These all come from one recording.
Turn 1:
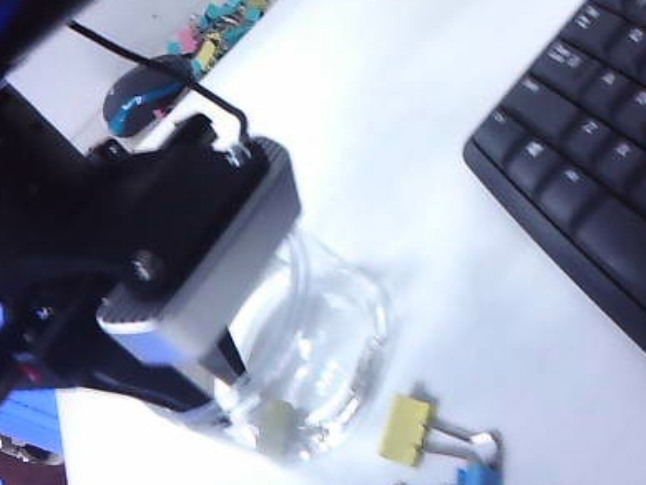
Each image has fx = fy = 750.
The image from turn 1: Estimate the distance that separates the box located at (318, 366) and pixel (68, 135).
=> 523 mm.
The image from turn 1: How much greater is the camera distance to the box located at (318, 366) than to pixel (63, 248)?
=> 130 mm.
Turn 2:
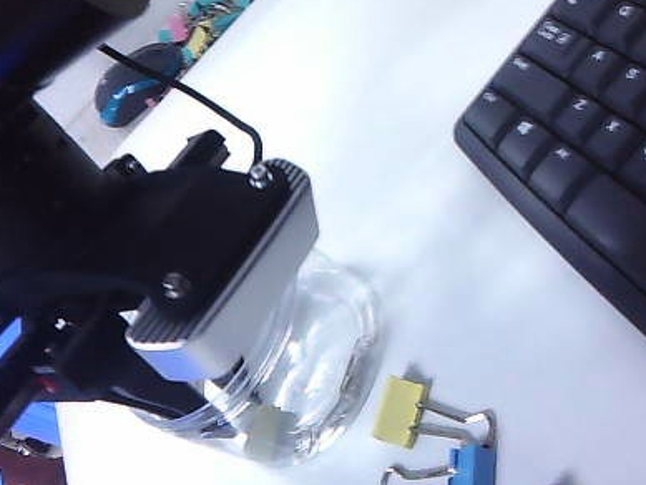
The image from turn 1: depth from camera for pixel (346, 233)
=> 391 mm.
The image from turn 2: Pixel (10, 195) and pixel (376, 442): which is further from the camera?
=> Pixel (376, 442).
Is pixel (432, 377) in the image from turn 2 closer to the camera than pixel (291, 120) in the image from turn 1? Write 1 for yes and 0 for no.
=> 1
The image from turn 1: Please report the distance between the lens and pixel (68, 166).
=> 260 mm.
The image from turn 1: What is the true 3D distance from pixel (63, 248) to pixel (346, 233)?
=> 184 mm.
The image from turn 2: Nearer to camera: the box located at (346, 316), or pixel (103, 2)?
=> Pixel (103, 2).
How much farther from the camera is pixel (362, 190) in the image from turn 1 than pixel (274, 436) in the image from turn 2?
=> 53 mm.
